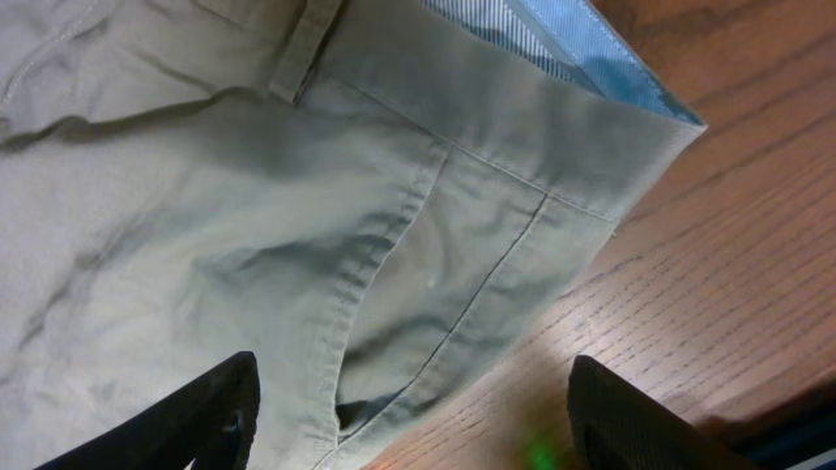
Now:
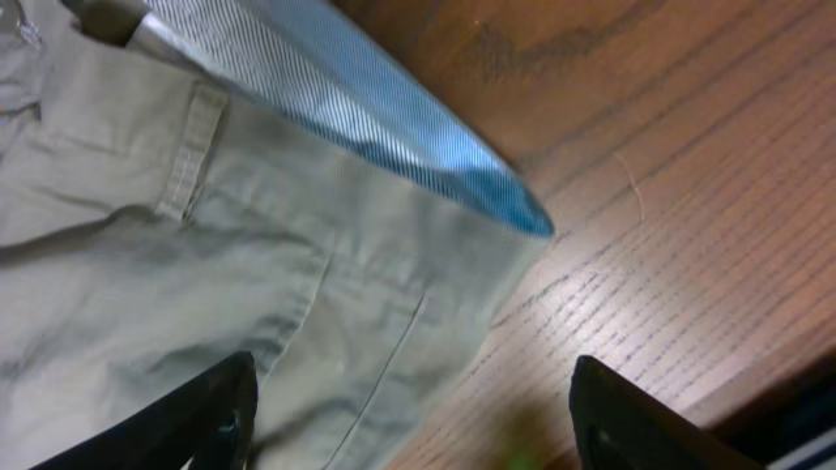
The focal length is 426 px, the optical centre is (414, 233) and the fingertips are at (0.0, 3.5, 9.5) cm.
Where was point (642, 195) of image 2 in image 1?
[729, 185]
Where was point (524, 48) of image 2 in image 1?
[646, 22]
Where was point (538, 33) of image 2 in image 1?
[663, 8]
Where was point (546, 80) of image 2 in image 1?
[662, 56]
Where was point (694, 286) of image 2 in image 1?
[760, 280]
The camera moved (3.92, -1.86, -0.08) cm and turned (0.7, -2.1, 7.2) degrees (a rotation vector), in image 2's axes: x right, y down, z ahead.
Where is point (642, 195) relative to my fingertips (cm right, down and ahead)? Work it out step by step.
Match in image 1: (729, 185)
Lens distortion: small
With the camera's turn undone = (729, 185) rotated by (-0.7, 2.1, -7.2) degrees = (745, 148)
Disparity in x = 745 - 642 = 103 px
Pixels from centre = 745 - 414 = 331 px
Depth = (focal length * move right - pixels from centre * move ahead) / disparity = (426 * 3.92 - 331 * (-0.08)) / 103 = (1669.92 - (-26.48)) / 103 = 1696.4 / 103 = 16.5 cm
Right of the camera = (x - centre x) * depth / focal length = (642 - 414) * 16.5 / 426 = 8.8 cm
Down from the camera = (y - centre y) * depth / focal length = (195 - 233) * 16.5 / 426 = -1.5 cm
From the fingertips = (right, down, depth) - fingertips = (8.8, -1.5, 16.5) - (0.0, 3.5, 9.5) = (8.8, -5.0, 7.0) cm
Between the fingers? no
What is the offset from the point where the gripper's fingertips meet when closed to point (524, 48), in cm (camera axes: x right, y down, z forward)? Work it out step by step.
Match in image 1: (646, 22)
Lens distortion: small
With the camera's turn undone = (646, 22) rotated by (-0.7, 2.1, -7.2) degrees = (636, -4)
Disparity in x = 636 - 524 = 112 px
Pixels from centre = 636 - 414 = 222 px
Depth = (focal length * move right - pixels from centre * move ahead) / disparity = (426 * 3.92 - 222 * (-0.08)) / 112 = (1669.92 - (-17.76)) / 112 = 1687.68 / 112 = 15.1 cm
Right of the camera = (x - centre x) * depth / focal length = (524 - 414) * 15.1 / 426 = 3.9 cm
Down from the camera = (y - centre y) * depth / focal length = (48 - 233) * 15.1 / 426 = -6.6 cm
From the fingertips = (right, down, depth) - fingertips = (3.9, -6.6, 15.1) - (0.0, 3.5, 9.5) = (3.9, -10.1, 5.6) cm
Between the fingers? no
